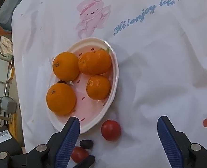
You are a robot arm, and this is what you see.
the red tomato located at [79, 154] z-depth: 0.23 m
line length the cloth-covered table located at [195, 66] to the white plate located at [115, 75]: 0.12 m
distance camera to point [73, 102]: 0.28 m
